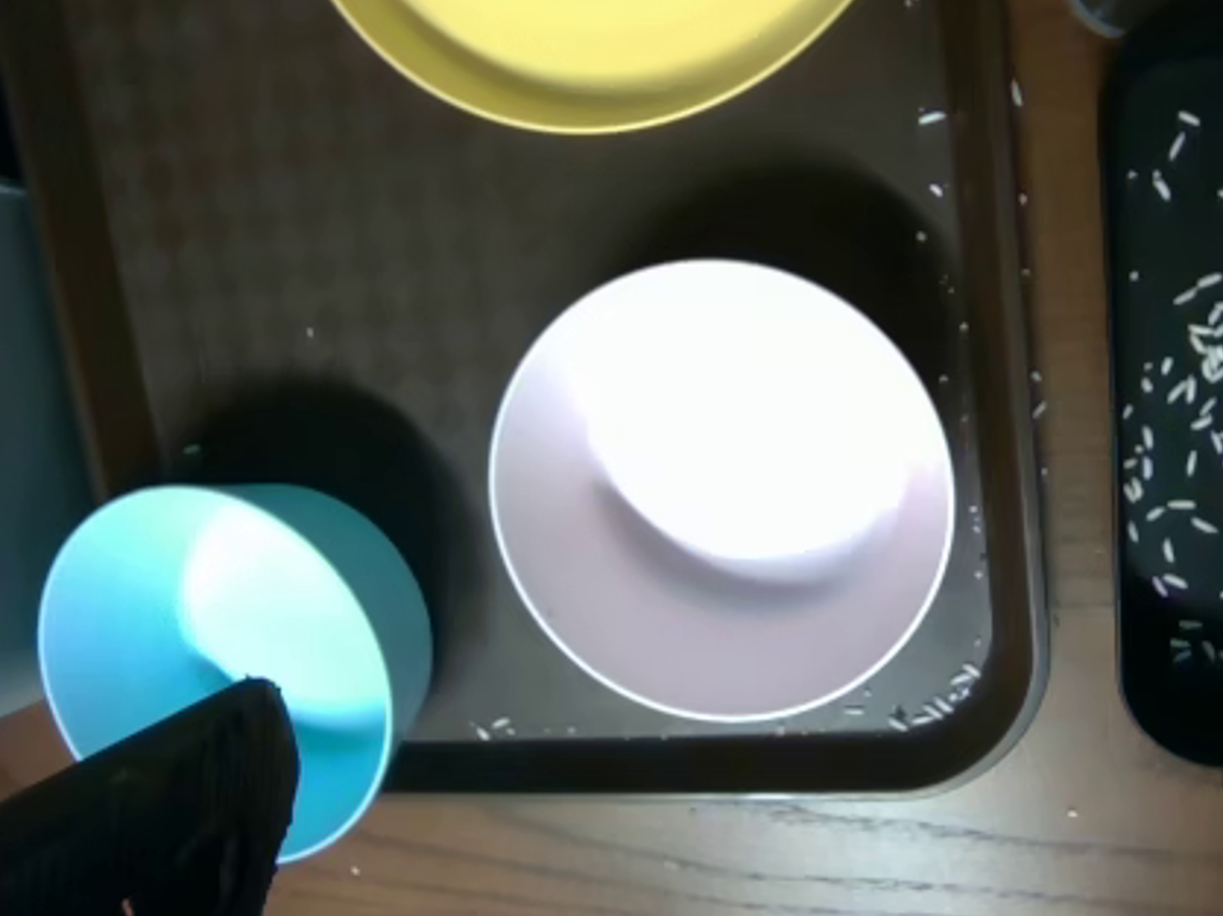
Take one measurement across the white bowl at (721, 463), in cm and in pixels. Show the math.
Real size: about 11.9 cm
Edge pixels: (493, 490), (952, 490)
Size in pixels = 952 - 493 = 459 px
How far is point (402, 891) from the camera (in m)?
0.340
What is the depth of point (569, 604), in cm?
26.2
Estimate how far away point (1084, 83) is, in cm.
24.8
